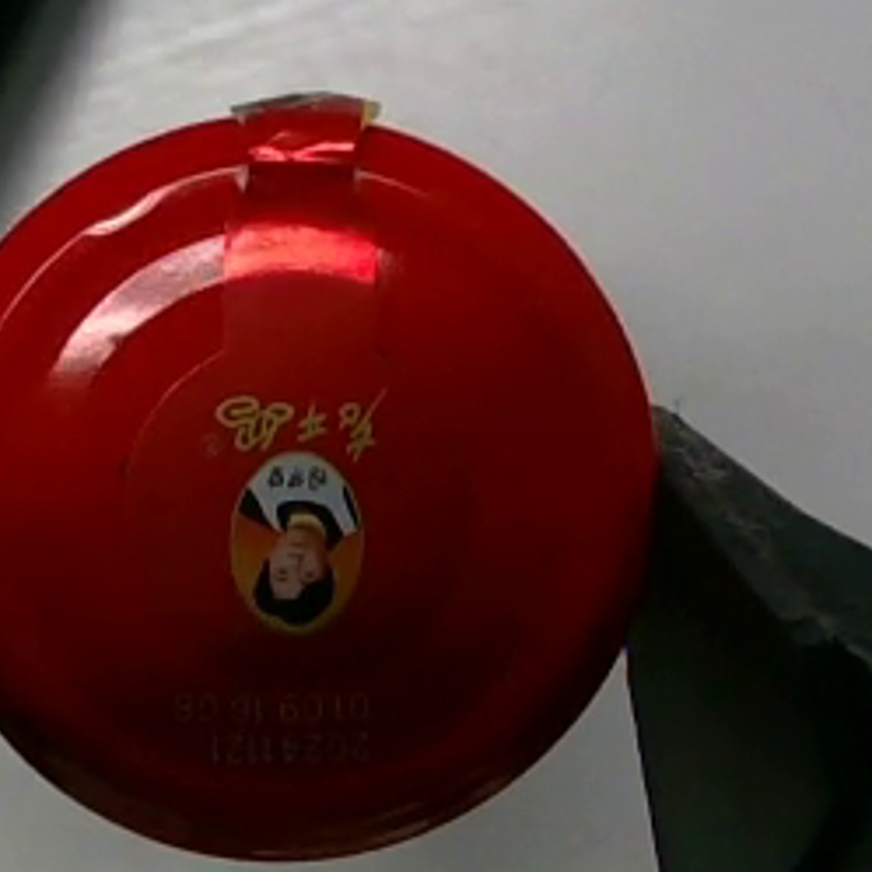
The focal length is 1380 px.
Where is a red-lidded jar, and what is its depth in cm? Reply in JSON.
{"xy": [281, 464], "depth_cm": 11.0}
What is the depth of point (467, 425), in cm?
11.3
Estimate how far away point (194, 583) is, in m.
0.111
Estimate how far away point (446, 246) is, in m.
0.116
